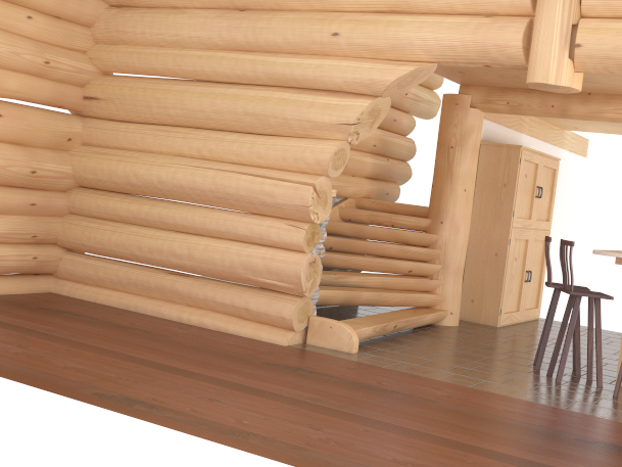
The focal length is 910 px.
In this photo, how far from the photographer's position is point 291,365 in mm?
7693

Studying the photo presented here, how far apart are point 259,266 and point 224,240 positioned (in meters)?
0.57

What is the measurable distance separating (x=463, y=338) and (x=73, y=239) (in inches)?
177

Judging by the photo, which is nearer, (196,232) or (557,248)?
(196,232)

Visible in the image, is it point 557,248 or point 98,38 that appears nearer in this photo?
point 98,38

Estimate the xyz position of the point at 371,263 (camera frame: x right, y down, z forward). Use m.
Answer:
(0.72, 0.35, 10.86)

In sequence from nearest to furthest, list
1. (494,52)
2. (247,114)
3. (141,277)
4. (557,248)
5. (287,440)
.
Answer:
(287,440), (494,52), (247,114), (141,277), (557,248)

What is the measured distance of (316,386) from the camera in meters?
6.99

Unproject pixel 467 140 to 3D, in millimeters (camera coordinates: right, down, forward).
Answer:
(1966, -1168, 11270)

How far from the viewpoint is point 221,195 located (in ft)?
29.5

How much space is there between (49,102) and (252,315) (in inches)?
129

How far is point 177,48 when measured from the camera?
31.2 ft

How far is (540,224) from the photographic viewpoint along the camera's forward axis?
42.1 feet

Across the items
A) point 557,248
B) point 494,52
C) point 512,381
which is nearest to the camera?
point 494,52

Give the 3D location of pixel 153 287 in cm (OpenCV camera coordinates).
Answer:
(-161, 55, 945)

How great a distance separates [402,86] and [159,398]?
146 inches

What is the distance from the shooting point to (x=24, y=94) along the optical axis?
947cm

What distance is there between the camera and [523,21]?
7494 mm

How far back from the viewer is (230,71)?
908 cm

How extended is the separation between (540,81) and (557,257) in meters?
9.16

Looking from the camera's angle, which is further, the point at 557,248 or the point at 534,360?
the point at 557,248

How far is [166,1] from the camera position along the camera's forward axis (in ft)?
31.4

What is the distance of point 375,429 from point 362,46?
3.81 metres
